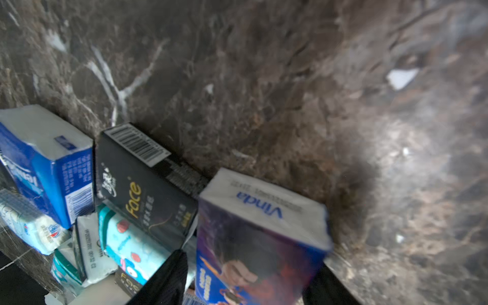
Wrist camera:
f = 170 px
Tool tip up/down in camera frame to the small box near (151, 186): up
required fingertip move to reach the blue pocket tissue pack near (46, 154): left by 4.7 inches, up by 1.7 inches, forward by 1.2 inches
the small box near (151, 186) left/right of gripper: left
